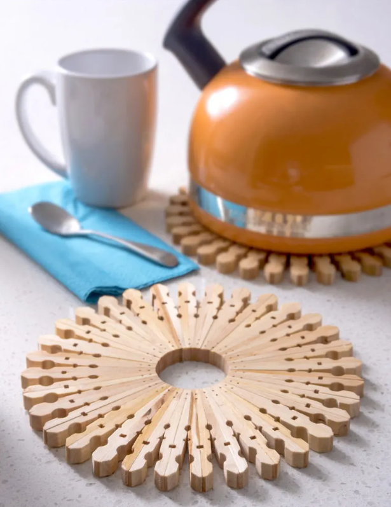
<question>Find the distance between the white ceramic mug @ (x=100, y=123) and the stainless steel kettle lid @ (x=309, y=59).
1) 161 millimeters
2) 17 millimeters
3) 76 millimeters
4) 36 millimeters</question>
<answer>1</answer>
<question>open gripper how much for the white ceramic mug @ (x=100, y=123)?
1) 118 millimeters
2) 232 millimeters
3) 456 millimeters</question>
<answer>1</answer>
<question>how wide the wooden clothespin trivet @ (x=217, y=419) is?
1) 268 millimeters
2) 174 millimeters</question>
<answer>2</answer>
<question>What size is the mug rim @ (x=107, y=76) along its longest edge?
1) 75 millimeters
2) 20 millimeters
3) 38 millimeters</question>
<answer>1</answer>
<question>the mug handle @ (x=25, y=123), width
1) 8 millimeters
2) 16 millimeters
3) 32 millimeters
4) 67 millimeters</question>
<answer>3</answer>
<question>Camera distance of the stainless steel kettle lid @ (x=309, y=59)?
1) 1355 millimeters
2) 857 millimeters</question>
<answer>2</answer>
